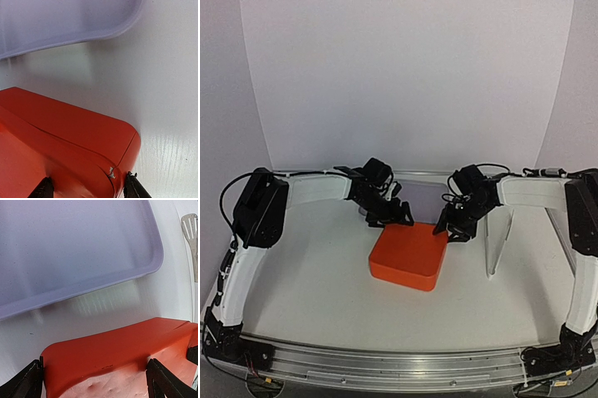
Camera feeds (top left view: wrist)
To be level with the tray at column 47, row 25, the gripper must still advance 95 millimetres.
To point straight at the tray at column 47, row 25, the robot's hand shifts in its camera picture up.
Centering the claw on the box at column 60, row 142 means moving it 16 millimetres to the left and 27 millimetres up.
Counting only the direction the gripper points, the box at column 60, row 142 is ahead of the jaw tips by 13 millimetres.
